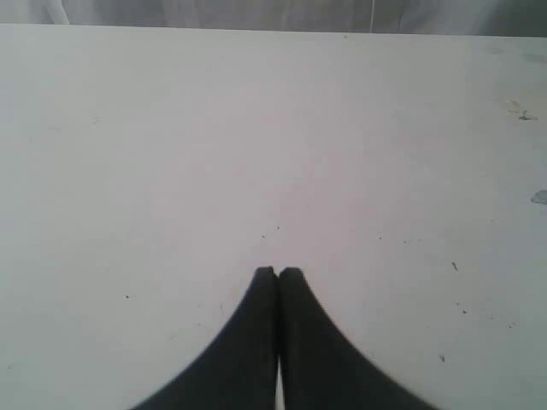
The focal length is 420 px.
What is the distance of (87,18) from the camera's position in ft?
2.484

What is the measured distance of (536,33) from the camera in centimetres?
69.4

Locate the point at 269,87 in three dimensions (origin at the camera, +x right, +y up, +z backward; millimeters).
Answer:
(-3, 124, -527)

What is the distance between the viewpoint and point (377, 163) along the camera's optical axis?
400 millimetres

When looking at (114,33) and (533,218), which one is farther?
(114,33)

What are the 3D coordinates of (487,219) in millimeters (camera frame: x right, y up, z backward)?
(173, -27, -341)

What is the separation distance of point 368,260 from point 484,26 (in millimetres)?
573

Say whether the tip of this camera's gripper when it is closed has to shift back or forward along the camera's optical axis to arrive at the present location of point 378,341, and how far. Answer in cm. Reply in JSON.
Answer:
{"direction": "forward", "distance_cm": 13.6}

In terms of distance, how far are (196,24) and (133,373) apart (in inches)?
25.27

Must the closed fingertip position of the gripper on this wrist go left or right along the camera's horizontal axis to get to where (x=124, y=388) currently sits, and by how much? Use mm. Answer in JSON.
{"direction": "left", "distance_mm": 82}

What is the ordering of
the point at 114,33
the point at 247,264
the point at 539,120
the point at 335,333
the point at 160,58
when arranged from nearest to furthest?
the point at 335,333
the point at 247,264
the point at 539,120
the point at 160,58
the point at 114,33

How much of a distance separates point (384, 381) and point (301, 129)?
39.2 cm

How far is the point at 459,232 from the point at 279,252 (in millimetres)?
142

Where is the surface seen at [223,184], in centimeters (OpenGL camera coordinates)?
(-4.3, 0.2, -37.4)

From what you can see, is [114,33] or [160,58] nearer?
[160,58]

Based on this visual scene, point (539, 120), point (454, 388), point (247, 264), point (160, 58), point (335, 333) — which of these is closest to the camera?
point (335, 333)

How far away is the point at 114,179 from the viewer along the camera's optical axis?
379 mm

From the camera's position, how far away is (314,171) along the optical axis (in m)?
0.390

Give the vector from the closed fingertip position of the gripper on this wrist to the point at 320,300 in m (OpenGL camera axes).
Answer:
(0.030, -0.043, -0.157)

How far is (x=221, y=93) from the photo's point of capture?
51.4cm

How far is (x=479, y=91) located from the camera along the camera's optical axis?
1.714 feet

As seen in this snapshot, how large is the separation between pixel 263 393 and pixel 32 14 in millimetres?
889

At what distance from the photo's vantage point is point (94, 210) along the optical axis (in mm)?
347

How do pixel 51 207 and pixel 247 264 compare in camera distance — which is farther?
pixel 51 207

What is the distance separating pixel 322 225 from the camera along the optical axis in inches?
13.12

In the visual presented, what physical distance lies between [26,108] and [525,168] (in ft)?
1.728

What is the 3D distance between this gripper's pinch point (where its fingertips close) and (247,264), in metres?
0.185
